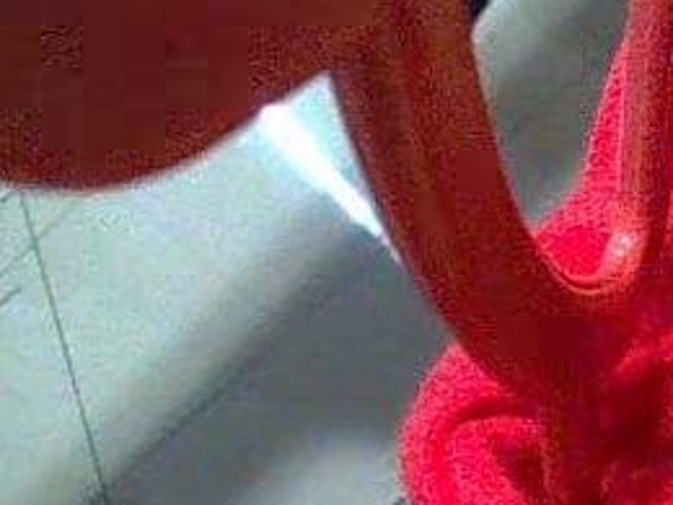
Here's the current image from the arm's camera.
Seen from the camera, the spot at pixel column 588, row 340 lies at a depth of 7 centimetres.
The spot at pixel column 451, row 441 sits 8 centimetres from the camera.
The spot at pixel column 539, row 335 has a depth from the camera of 7 centimetres.
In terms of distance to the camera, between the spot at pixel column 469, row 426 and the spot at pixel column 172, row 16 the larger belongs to the spot at pixel column 469, row 426.
